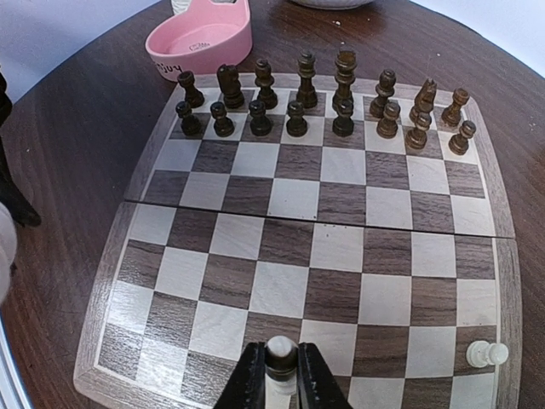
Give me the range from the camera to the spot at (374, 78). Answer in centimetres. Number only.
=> 26.9
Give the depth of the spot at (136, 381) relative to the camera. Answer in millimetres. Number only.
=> 137
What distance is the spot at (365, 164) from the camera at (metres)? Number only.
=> 0.191
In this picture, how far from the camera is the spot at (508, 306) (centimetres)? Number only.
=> 13.3
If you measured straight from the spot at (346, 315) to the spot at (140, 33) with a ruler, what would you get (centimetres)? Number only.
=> 48.5
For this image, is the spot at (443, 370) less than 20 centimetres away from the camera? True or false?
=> true
